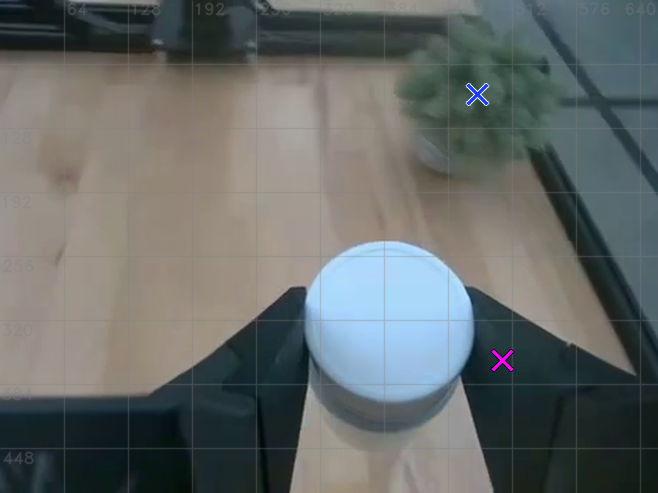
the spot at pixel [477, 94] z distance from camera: 37.4 centimetres.
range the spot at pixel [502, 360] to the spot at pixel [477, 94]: 34.6 centimetres.
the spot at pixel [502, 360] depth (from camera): 7.7 centimetres.
